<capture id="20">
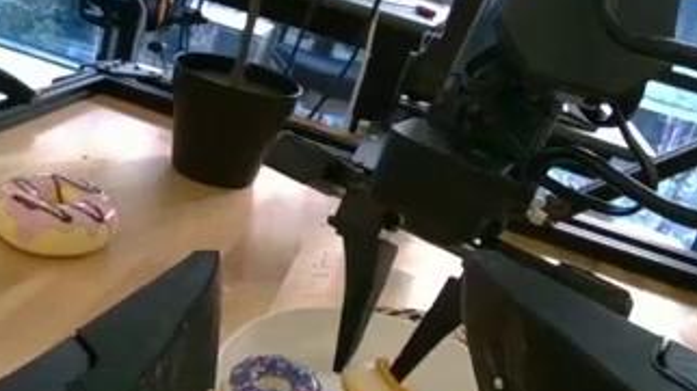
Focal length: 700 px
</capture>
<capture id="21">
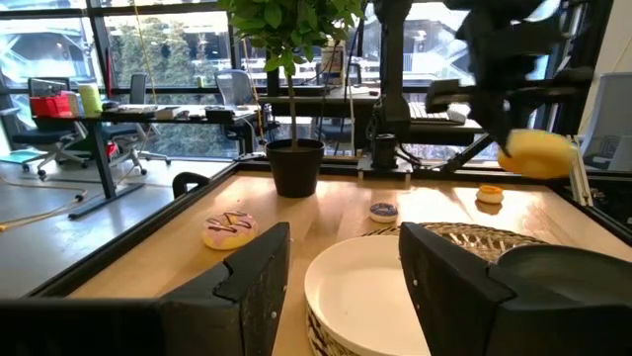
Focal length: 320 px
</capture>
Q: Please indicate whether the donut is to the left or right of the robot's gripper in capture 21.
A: right
